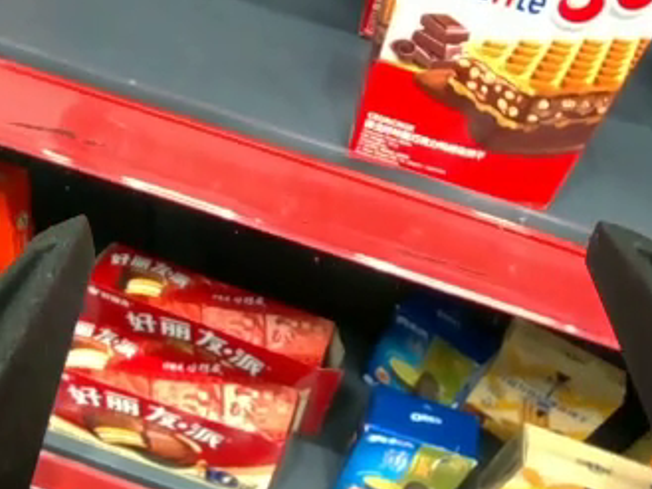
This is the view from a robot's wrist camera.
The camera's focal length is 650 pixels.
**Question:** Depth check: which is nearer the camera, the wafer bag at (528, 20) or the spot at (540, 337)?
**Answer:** wafer bag at (528, 20)

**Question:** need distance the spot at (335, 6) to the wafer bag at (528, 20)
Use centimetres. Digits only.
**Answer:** 18.9

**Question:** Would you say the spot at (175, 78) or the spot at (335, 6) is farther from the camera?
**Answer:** spot at (335, 6)

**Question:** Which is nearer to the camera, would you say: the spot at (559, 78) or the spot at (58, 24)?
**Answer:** spot at (559, 78)

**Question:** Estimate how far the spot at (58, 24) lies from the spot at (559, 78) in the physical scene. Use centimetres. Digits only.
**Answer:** 23.9

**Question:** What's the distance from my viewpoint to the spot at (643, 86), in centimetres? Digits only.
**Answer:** 44.0

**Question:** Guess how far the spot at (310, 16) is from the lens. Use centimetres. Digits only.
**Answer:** 39.2

